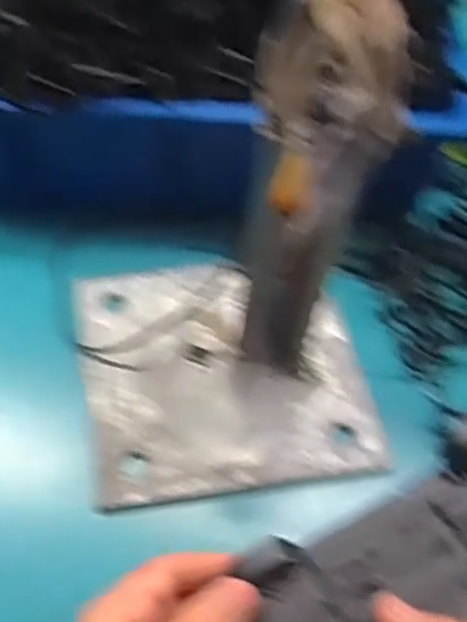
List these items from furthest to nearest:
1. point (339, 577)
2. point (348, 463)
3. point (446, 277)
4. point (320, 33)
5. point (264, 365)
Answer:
1. point (446, 277)
2. point (264, 365)
3. point (348, 463)
4. point (339, 577)
5. point (320, 33)

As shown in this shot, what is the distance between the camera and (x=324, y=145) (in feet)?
1.01

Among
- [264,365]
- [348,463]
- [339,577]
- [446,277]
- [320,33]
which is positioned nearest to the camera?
[320,33]

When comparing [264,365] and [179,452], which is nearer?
[179,452]

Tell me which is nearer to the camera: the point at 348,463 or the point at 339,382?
the point at 348,463

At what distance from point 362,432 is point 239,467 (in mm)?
92

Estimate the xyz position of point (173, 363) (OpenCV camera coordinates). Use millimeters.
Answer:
(-45, 40, 473)

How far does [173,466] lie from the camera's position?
1.412 ft

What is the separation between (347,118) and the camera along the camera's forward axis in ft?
0.98

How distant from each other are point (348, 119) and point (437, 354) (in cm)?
25.7

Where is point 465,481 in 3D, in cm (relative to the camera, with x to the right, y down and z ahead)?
(11.8, 8.9, 34.5)

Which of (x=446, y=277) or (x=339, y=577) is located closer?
(x=339, y=577)

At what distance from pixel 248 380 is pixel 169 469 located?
0.09 meters

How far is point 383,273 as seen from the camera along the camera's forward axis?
21.19 inches

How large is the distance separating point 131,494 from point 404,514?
6.80 inches

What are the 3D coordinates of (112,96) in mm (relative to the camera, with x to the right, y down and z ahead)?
(-90, -153, 490)

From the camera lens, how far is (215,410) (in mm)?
454

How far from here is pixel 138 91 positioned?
49.0 cm

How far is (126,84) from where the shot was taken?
1.572ft

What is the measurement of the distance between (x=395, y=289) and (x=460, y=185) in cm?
14.3

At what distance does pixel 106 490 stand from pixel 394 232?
12.75 inches

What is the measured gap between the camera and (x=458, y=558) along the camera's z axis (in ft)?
1.07

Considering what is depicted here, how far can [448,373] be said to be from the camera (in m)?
0.49
